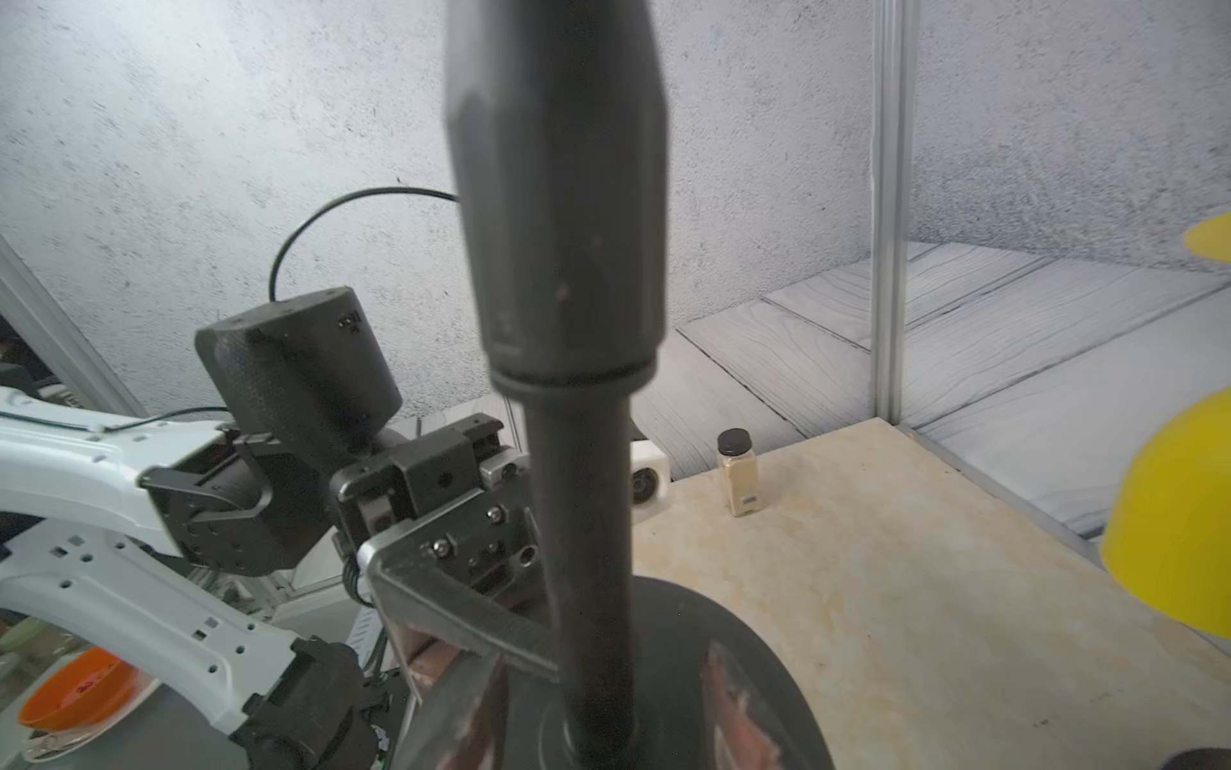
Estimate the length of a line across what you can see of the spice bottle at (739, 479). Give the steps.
Real span ≈ 11.3 cm
Endpoints: (732, 428), (744, 514)
Apparent span = √((744 - 732)² + (514 - 428)²) = 87 px
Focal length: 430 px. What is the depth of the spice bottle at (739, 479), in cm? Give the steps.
Depth = focal length × real span / apparent span = 430 × 11.3 / 87 = 55.9 cm
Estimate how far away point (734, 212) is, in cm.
56.2
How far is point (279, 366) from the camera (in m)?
0.170
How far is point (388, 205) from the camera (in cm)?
49.8
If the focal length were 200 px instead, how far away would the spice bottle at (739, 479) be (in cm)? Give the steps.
Depth = focal length × real span / apparent span = 200 × 11.3 / 87 = 26.0 cm
